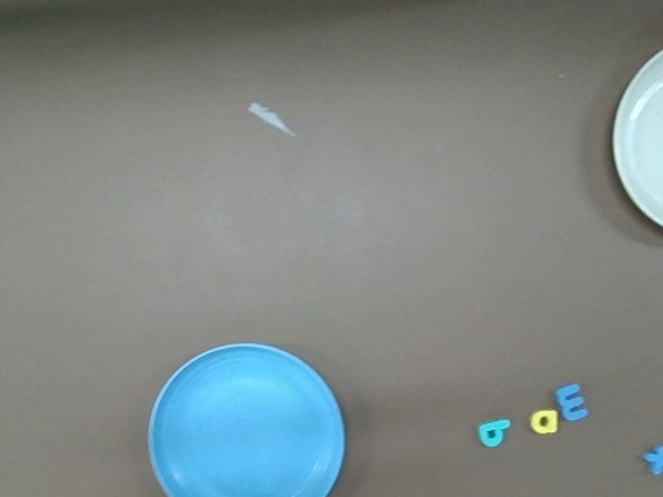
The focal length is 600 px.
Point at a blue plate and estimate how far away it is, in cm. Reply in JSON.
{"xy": [246, 440], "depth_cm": 62.1}
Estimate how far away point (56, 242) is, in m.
0.621
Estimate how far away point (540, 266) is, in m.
0.608
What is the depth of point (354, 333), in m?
0.618
